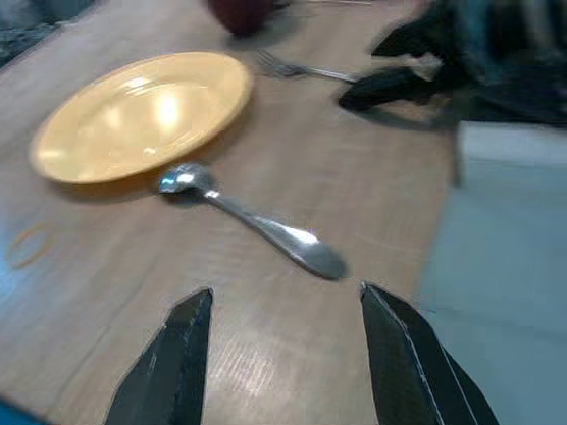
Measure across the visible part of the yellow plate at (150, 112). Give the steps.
Actual size ≈ 21.6 cm
Edge pixels: (31, 160), (249, 73)
Size in pixels = √((249 - 31)² + (160 - 73)²) = 235 px
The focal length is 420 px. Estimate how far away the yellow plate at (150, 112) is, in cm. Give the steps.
Distance = focal length · actual size / size in pixels = 420 · 21.6 / 235 = 38.6 cm
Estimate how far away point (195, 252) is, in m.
0.270
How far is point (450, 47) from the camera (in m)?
0.275
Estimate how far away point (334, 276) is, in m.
0.229
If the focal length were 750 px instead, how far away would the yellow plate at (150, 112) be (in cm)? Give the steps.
Distance = focal length · actual size / size in pixels = 750 · 21.6 / 235 = 68.9 cm
